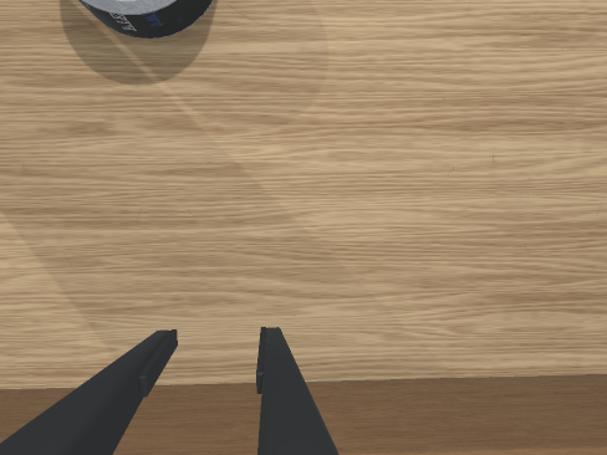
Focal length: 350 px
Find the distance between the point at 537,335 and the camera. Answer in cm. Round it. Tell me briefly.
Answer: In camera coordinates, the point at 537,335 has a depth of 23 cm.
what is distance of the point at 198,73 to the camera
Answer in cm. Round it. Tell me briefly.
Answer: From the viewpoint of this photo, the point at 198,73 is 20 cm away.
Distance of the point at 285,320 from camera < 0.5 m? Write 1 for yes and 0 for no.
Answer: 1
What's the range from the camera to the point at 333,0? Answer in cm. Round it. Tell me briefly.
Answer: Measured from the camera, the point at 333,0 is 20 cm away.
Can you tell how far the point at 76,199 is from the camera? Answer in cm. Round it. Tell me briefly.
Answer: The point at 76,199 is at a depth of 20 cm.
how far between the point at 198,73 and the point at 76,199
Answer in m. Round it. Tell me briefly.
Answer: As the crow flies, the point at 198,73 to the point at 76,199 is 0.10 m.
